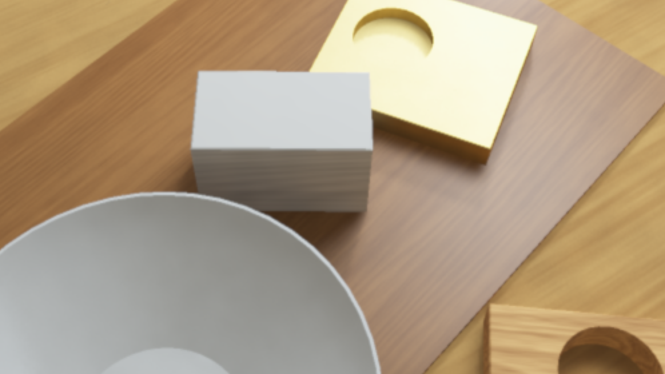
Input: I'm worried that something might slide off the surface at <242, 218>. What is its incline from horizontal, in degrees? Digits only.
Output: 53
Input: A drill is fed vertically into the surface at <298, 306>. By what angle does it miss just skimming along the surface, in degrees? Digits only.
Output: 47
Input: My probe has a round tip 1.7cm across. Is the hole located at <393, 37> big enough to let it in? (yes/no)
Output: yes
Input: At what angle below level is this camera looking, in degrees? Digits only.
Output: 58
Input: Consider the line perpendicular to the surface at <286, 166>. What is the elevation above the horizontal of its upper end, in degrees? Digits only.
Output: 0
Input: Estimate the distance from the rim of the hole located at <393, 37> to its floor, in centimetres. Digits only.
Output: 0.7
